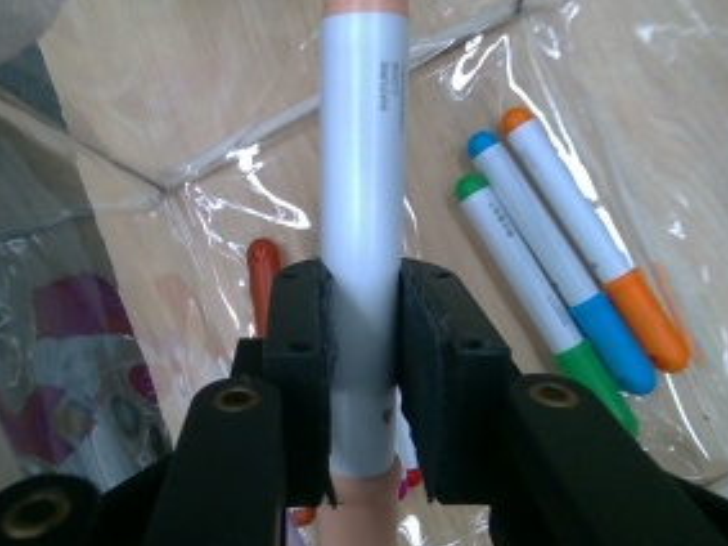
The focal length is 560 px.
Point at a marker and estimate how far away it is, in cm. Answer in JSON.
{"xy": [618, 274], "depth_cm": 24.0}
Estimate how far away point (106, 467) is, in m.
0.291
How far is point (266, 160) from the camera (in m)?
0.282
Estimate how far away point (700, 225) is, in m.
0.251
